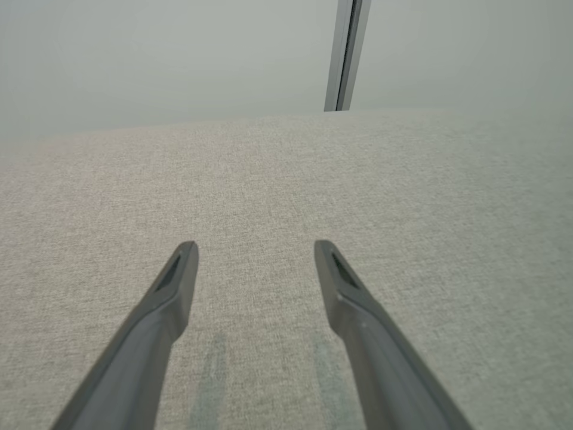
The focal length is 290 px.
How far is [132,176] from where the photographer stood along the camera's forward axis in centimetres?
24.3

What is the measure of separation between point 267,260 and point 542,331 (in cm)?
14.5

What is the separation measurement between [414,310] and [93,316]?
0.543ft

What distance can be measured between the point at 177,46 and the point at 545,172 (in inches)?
22.51

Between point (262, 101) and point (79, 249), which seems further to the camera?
point (262, 101)

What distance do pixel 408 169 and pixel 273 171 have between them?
115mm

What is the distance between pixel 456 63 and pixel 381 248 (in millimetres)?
697

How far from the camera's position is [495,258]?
181mm

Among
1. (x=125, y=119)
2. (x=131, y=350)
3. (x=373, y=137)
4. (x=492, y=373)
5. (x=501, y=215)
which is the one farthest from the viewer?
(x=125, y=119)

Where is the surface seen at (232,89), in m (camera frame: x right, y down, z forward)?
(-0.111, -0.257, 0.604)

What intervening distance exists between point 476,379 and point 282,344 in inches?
3.42

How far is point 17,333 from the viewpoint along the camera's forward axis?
5.15 inches

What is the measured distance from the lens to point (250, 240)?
0.186 metres

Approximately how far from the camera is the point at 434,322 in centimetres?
14.8

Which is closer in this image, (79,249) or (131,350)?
(131,350)

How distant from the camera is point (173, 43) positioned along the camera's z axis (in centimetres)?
52.8

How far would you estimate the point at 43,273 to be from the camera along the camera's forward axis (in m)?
0.159

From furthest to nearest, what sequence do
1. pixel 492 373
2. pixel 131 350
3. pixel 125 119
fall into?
1. pixel 125 119
2. pixel 492 373
3. pixel 131 350

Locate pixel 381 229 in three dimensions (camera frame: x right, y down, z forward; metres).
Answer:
(0.062, 0.009, 0.198)

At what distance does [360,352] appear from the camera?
0.233 ft

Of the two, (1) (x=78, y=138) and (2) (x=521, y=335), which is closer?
(2) (x=521, y=335)

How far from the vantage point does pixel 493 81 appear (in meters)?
0.733

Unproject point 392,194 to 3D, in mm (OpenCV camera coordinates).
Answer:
(79, -15, 228)
